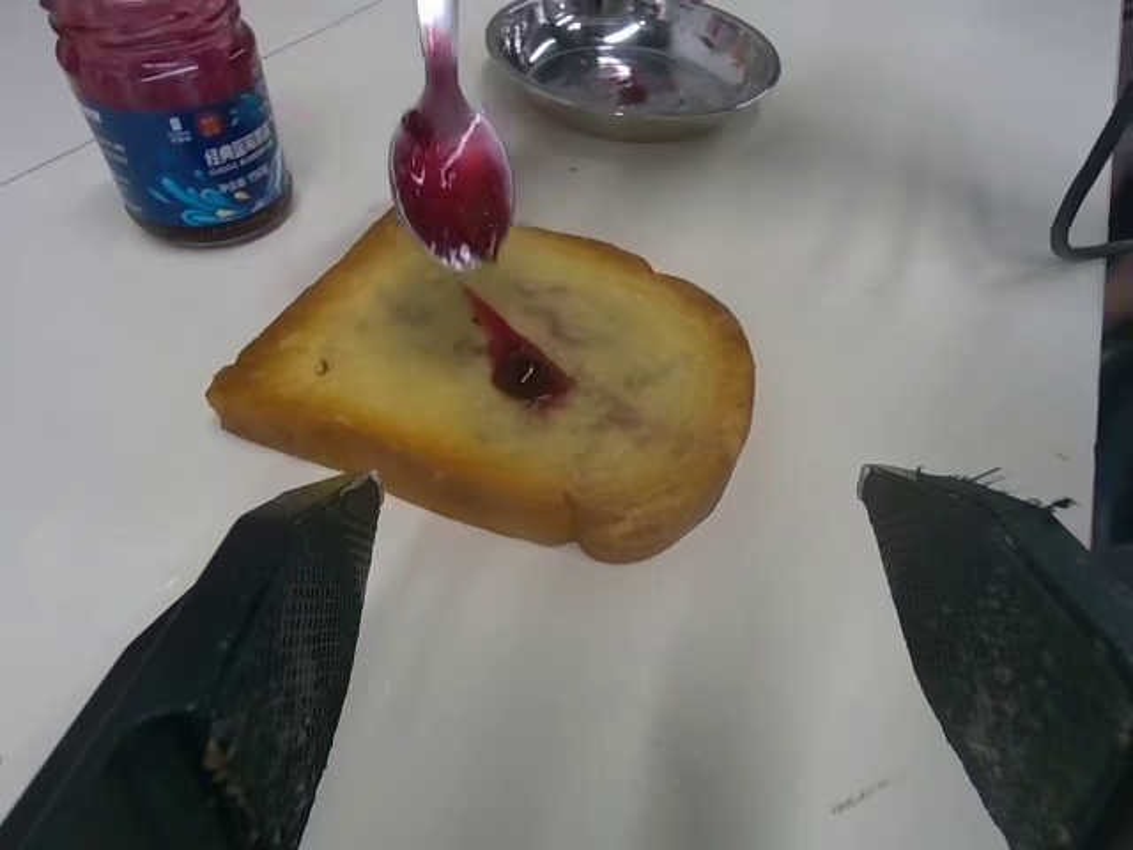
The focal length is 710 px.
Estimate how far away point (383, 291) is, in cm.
21.1
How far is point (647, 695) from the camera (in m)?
0.15
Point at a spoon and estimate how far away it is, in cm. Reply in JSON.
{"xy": [450, 172], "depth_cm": 15.2}
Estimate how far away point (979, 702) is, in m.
0.07
